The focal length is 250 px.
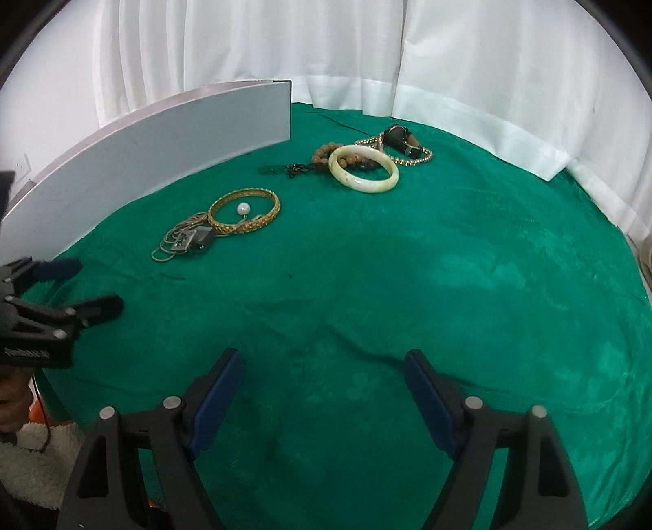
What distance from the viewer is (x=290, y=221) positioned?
8.32 inches

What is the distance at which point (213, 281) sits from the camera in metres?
0.167

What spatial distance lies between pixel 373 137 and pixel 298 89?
0.333 m

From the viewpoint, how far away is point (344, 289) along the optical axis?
0.166 meters

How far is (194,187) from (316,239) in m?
0.174

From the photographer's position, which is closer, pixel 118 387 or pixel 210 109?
pixel 118 387

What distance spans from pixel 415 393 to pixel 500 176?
0.406 m

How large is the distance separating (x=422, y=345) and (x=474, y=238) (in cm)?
13.3

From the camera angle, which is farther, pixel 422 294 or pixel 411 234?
pixel 411 234

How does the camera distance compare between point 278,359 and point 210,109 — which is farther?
point 210,109

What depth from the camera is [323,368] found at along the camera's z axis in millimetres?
132

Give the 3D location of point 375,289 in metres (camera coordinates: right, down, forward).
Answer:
(0.033, 0.005, 0.167)

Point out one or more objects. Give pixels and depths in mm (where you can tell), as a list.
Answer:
- pearl (243, 209): 210 mm
- watch (401, 141): 326 mm
- square pendant (186, 241): 182 mm
- gold bead strand (427, 157)
- tall grey-white board (163, 139): 213 mm
- pale jade bangle (363, 182)

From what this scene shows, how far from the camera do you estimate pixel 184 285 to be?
0.164 metres

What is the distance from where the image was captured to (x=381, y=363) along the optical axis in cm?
13.4

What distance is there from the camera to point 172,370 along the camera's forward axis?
12.5 centimetres

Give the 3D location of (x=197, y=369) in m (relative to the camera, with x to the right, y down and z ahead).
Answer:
(-0.074, 0.050, 0.127)

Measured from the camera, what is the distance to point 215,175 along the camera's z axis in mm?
272
